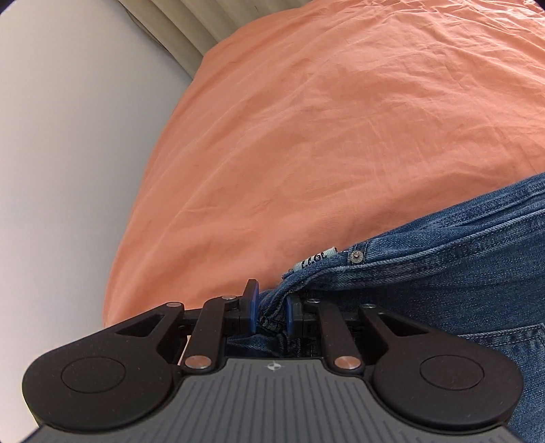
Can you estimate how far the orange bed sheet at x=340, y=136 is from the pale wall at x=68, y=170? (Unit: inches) around 33.2 in
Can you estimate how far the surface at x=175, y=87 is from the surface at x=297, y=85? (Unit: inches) around 46.4 in
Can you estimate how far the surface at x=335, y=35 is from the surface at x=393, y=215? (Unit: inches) around 14.2 in
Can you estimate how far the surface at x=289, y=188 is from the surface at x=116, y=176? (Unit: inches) around 32.9 in
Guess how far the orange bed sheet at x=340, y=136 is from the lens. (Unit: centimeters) around 22.8 cm
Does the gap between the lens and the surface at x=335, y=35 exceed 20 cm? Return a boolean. true
